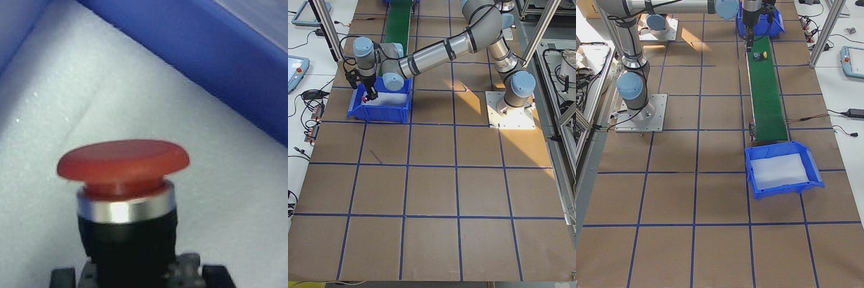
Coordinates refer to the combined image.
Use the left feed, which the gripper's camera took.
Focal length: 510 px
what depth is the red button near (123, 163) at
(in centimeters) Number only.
14.6
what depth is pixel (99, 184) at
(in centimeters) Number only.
14.9
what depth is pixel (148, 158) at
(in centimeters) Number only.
14.9
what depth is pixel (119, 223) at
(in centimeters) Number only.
14.4
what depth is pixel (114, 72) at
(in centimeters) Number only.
22.5
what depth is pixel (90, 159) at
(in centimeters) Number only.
14.8
